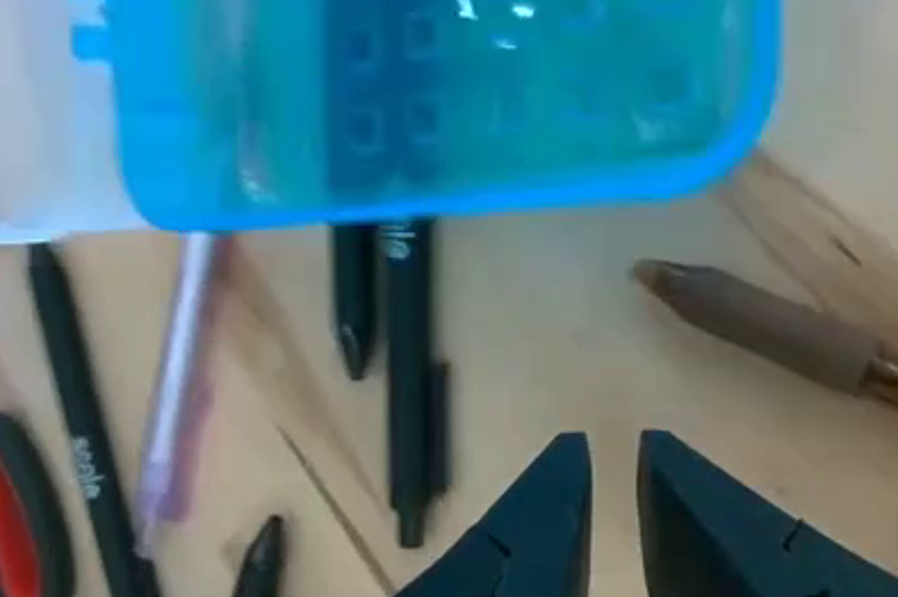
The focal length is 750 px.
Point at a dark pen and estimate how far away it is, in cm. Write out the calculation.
Position in the image: (415, 374)
Edge pixels: (388, 384), (445, 382)
Size in the image = √((445 − 388)² + (384 − 382)²) = 57 px
Physical size ≈ 1.3 cm
Distance = focal length × physical size ÷ size in the image = 750 × 1.3 ÷ 57 = 17.1 cm
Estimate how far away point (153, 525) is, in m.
0.215
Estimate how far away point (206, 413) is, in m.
0.201
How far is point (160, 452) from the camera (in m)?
0.206
